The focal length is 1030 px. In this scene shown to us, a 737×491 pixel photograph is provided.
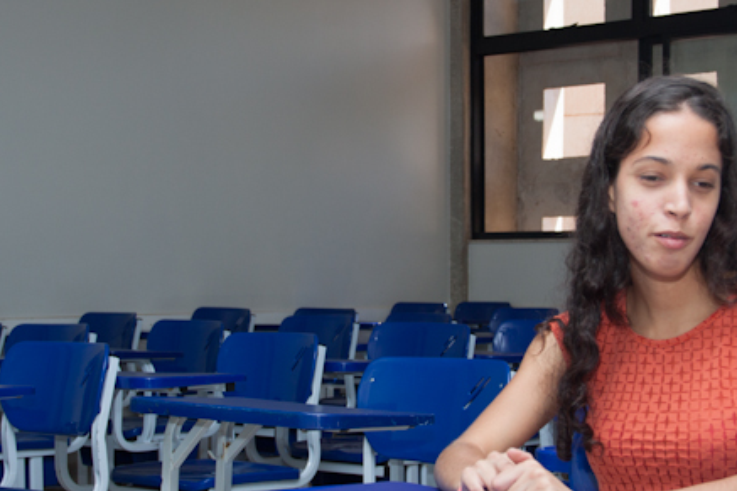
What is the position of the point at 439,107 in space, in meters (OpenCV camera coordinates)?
(0.63, -1.22, 9.11)

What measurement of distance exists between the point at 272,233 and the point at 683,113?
6056 millimetres

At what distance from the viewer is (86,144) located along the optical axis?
19.9ft

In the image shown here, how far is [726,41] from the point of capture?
26.7 ft

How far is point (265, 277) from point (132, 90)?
1606 millimetres

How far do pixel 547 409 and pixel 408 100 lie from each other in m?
7.42

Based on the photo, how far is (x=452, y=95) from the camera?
9.20 metres

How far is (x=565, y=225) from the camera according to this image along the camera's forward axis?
8.90 m

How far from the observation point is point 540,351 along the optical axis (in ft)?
4.82

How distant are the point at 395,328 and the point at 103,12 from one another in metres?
3.07

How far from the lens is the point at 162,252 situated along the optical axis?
255 inches

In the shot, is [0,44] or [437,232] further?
[437,232]

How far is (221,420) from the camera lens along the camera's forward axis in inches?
88.9

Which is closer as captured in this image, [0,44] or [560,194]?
[0,44]

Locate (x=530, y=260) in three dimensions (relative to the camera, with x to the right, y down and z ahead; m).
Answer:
(1.41, 0.13, 8.95)

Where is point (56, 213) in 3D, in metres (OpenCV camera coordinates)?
(-1.76, -0.18, 5.88)

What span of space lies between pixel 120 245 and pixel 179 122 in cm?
93

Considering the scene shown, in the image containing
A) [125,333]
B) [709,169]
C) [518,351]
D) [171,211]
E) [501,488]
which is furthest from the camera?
[171,211]

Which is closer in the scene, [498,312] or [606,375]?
[606,375]

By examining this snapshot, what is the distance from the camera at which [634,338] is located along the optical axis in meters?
1.38

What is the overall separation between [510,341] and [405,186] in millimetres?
4332

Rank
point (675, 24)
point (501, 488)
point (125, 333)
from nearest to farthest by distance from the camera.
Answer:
point (501, 488) < point (125, 333) < point (675, 24)

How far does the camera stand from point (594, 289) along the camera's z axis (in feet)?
4.65
